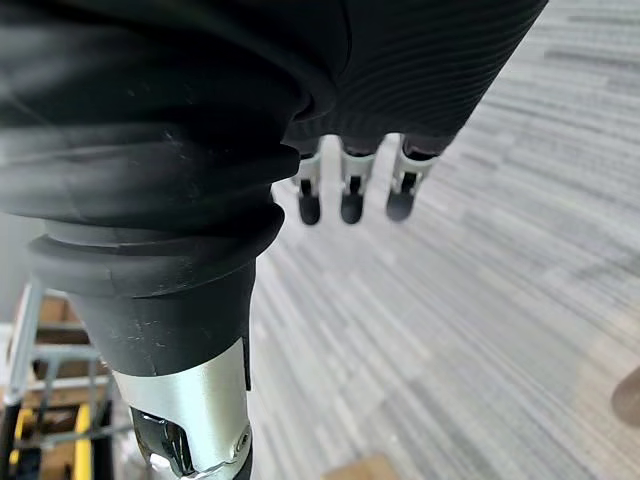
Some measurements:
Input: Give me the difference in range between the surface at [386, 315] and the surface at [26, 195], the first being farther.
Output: 68.3 cm
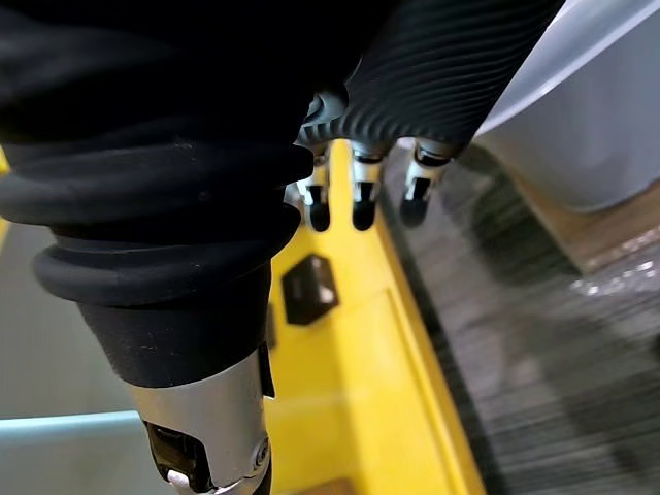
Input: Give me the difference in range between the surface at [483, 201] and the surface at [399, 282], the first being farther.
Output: 8.9 cm
